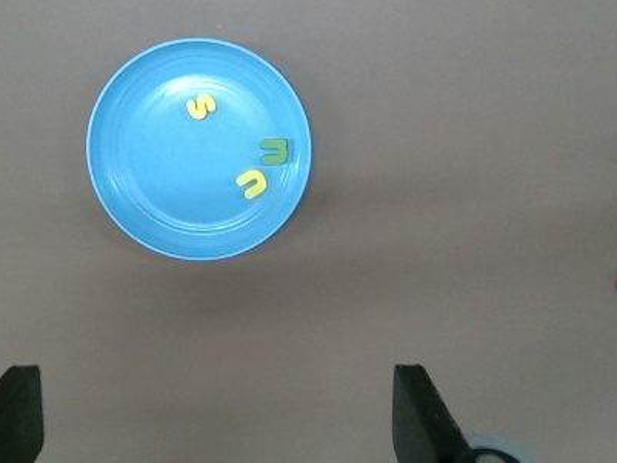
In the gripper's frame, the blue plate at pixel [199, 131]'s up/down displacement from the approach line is 1.9 in up.
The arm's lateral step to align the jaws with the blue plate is 1.7 in left.
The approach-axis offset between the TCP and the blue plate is 15.0 in.
